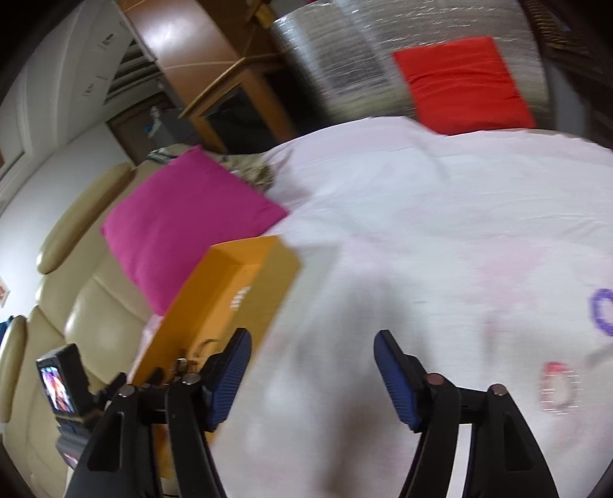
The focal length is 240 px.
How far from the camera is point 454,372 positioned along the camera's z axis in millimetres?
160

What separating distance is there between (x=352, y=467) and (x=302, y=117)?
1048 mm

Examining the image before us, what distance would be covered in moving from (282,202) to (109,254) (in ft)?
1.719

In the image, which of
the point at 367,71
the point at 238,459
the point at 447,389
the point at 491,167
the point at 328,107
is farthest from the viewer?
the point at 328,107

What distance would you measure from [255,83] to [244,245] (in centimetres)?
68.2

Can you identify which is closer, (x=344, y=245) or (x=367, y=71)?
(x=344, y=245)

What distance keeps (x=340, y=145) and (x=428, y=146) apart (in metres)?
0.211

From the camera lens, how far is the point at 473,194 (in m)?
0.272

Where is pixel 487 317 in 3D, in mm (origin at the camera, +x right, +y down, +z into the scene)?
(165, 44, 171)

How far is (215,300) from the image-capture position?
0.407 meters

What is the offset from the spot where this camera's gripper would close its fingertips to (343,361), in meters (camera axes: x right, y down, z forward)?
(0.032, 0.054, 0.088)

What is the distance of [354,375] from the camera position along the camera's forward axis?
0.202 metres

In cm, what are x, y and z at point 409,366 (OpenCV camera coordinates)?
(4.0, 3.8, 8.2)

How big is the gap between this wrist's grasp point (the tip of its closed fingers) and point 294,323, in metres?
0.154

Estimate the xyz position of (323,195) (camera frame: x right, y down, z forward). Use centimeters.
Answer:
(3.1, -17.6, 53.6)

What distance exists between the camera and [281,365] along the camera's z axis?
9.73 inches

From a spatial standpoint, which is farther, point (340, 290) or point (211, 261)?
point (211, 261)

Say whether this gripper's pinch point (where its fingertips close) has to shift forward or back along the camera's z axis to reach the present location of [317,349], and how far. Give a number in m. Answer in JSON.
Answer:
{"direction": "forward", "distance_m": 0.111}

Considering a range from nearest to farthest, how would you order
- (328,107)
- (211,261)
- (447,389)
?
(447,389) → (211,261) → (328,107)

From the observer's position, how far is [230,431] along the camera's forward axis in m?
0.217

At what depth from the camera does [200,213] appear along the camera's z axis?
0.456 m

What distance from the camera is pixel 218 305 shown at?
15.37 inches

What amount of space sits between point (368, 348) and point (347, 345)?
2.2cm

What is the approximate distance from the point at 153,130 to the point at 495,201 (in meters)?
4.891

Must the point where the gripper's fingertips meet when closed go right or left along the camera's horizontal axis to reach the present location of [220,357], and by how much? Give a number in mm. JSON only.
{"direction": "left", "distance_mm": 39}

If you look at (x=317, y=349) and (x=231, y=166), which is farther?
(x=231, y=166)

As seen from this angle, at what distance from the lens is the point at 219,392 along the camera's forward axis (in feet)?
0.236
